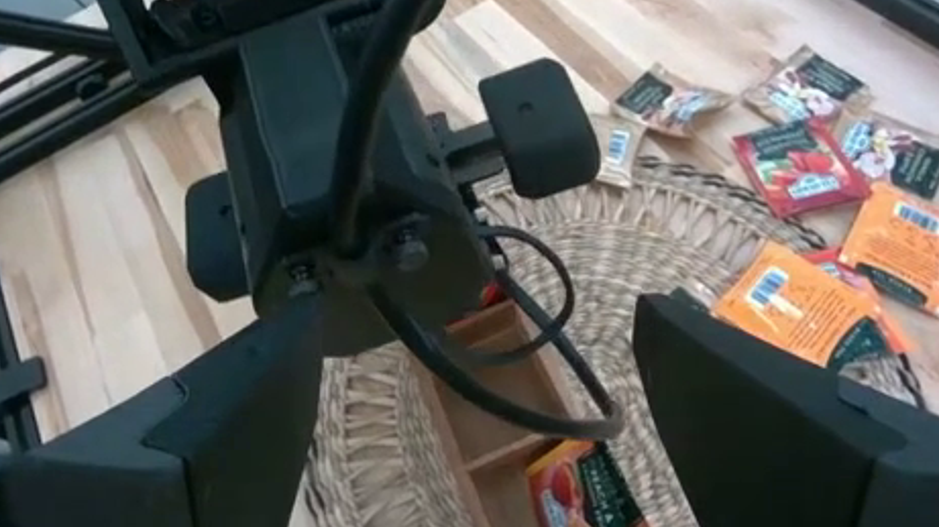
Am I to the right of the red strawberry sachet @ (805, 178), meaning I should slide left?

no

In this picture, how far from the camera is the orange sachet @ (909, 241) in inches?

around 16.8 inches

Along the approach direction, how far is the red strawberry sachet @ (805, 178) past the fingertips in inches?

around 13.6 inches

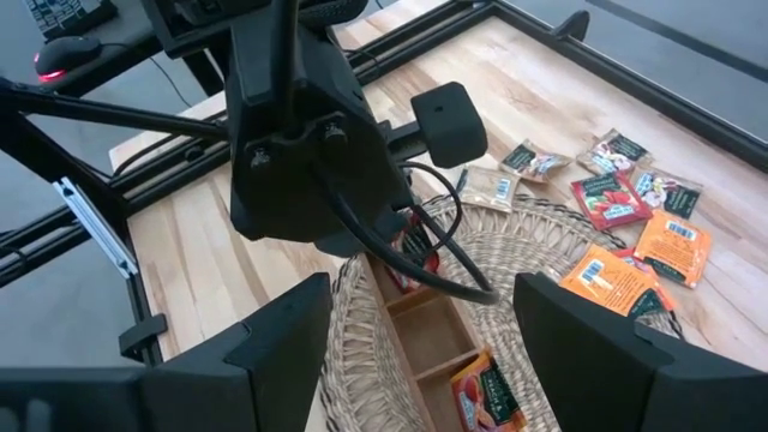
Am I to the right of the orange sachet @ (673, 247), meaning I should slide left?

no

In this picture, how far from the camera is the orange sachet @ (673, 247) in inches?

around 16.8 inches

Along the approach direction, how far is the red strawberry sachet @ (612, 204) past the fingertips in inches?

around 13.7 inches

